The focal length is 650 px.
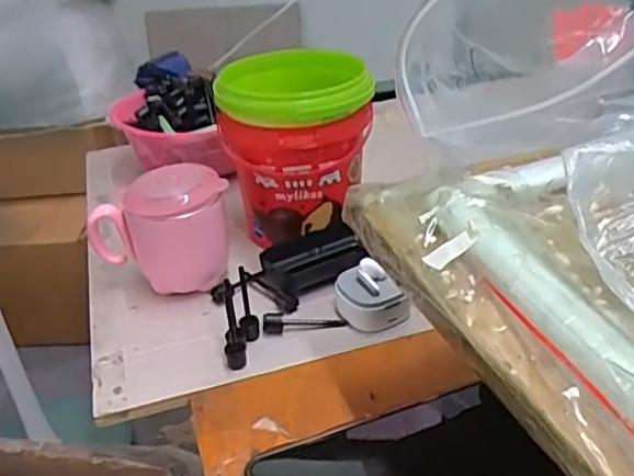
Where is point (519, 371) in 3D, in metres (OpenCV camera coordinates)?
(0.076, 0.050, 0.244)

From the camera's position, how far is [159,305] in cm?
54.3

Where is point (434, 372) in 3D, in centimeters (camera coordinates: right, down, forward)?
(8.0, 9.1, 44.0)

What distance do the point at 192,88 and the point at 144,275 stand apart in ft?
0.79

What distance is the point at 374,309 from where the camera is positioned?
1.599 feet

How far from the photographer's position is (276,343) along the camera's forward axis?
0.49 m

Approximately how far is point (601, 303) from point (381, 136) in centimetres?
64.1

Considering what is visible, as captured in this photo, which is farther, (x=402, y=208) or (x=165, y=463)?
(x=165, y=463)

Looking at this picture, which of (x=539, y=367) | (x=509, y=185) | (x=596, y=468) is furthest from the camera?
(x=509, y=185)

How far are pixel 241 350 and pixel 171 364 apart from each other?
0.177 ft

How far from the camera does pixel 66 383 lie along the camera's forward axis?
162.7 centimetres

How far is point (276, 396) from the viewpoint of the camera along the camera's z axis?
437 millimetres

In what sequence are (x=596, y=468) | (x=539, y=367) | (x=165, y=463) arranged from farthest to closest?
(x=165, y=463)
(x=539, y=367)
(x=596, y=468)

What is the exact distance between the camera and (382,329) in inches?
19.57

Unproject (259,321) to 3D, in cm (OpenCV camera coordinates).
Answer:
(-4.4, 6.4, 49.5)

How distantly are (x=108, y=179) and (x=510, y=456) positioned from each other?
1.921 feet

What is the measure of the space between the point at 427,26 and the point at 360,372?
0.882 feet

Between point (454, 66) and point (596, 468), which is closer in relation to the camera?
point (596, 468)

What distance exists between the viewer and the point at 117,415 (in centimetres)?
44.6

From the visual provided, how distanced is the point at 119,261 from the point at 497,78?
1.295 feet

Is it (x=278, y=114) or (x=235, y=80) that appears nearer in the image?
(x=278, y=114)

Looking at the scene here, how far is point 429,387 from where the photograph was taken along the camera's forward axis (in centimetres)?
43.2

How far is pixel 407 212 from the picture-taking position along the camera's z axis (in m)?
0.35
